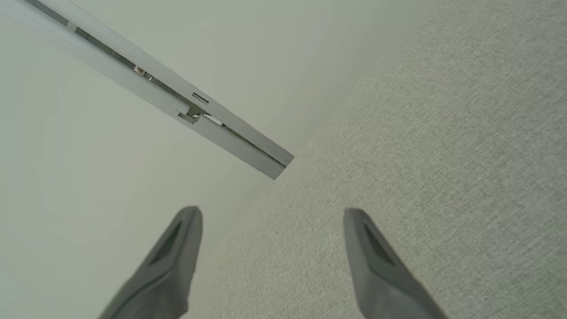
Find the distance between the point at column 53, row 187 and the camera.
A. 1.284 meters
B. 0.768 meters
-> B
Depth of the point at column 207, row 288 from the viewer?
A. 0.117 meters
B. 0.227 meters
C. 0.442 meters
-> C
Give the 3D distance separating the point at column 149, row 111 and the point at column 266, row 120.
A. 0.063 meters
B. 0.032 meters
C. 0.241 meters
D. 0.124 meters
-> C
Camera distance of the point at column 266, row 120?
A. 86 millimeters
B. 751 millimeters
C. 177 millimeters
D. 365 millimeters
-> B
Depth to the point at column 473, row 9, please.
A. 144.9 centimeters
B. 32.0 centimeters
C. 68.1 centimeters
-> B
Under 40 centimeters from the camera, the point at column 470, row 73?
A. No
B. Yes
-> B
